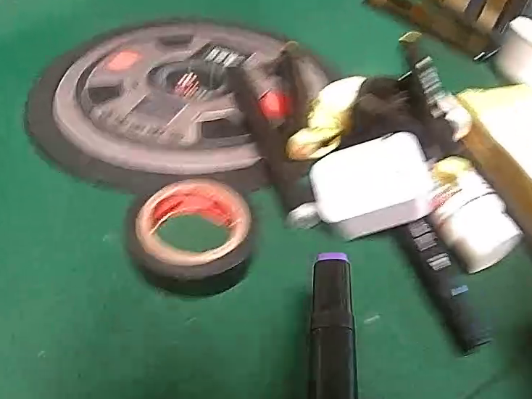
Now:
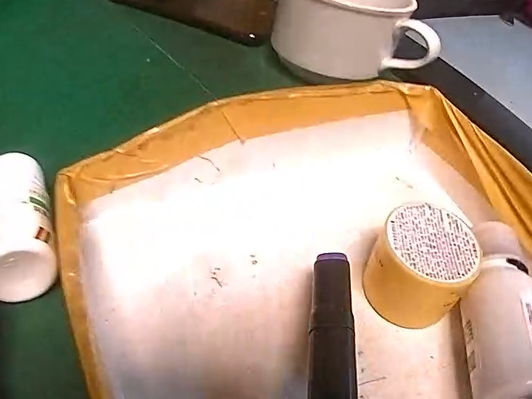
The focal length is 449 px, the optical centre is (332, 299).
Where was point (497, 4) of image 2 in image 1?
out of view
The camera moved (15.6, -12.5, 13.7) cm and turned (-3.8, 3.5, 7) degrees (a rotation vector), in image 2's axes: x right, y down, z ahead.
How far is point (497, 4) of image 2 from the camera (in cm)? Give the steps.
Match in image 1: out of view, so can't triangulate
Depth: about 272.9 cm
